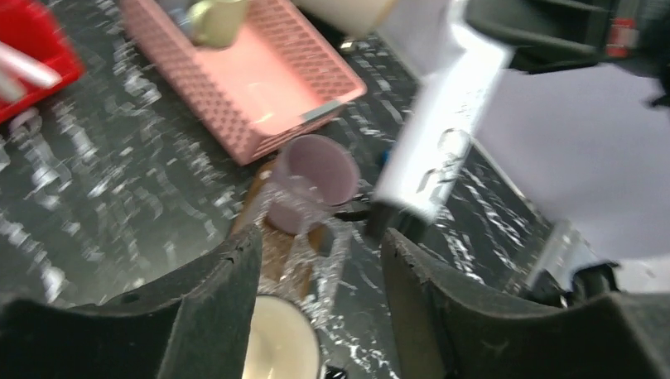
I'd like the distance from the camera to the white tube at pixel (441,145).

Roughly 16.3 cm

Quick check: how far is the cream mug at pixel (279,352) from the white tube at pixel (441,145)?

Roughly 18.7 cm

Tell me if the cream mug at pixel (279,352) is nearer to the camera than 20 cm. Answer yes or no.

No

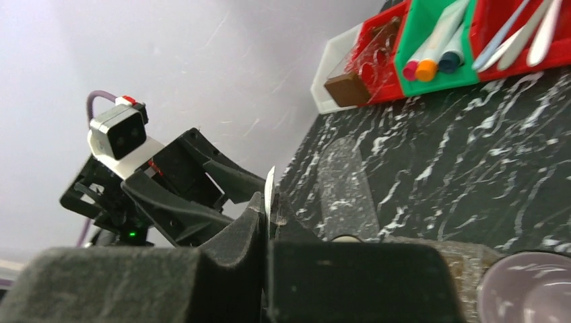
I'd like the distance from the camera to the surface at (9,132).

Roughly 56.5 cm

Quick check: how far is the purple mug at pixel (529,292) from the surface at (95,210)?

Roughly 45.6 cm

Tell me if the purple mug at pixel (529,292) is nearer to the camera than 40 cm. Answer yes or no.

Yes

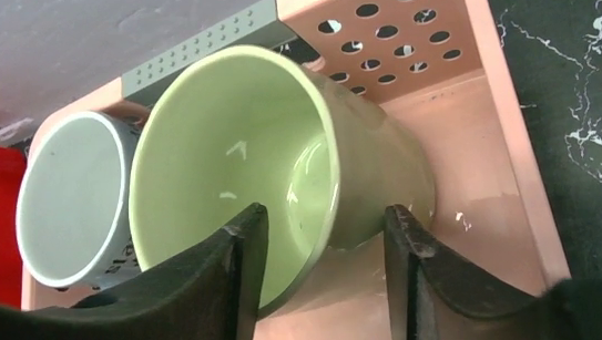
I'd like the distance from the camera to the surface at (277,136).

Roughly 19.8 cm

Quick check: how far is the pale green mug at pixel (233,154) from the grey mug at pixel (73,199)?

Roughly 6.8 cm

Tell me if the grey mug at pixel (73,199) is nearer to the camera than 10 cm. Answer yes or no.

No

